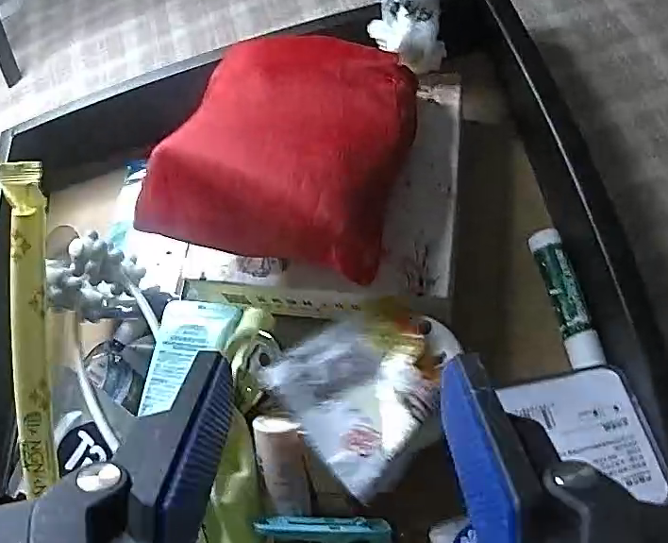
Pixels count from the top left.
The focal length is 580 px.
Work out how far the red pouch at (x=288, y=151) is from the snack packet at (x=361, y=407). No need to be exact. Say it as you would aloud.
Ten centimetres.
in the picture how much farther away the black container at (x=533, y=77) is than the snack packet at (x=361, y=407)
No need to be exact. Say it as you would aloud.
Five centimetres.
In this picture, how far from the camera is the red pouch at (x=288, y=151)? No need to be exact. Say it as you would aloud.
Twenty-two centimetres.
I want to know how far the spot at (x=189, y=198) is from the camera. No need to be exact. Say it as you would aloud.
Twenty-three centimetres.
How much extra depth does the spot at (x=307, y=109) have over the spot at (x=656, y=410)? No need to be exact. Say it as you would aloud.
Four centimetres.
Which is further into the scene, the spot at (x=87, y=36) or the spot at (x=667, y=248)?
The spot at (x=87, y=36).
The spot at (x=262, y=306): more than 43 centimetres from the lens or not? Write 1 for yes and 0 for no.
0
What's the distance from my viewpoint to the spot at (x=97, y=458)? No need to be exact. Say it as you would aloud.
Twenty-five centimetres.
